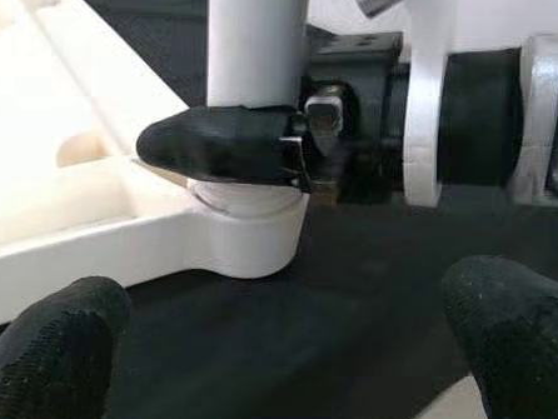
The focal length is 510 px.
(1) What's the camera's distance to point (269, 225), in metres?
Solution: 0.224 metres.
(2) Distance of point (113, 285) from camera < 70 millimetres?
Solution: No.
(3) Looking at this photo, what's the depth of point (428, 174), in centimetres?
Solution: 17.1 centimetres.
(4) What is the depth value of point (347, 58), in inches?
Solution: 7.2 inches.
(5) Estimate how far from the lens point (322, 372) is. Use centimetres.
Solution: 21.1 centimetres.
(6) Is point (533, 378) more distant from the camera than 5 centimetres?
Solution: Yes.
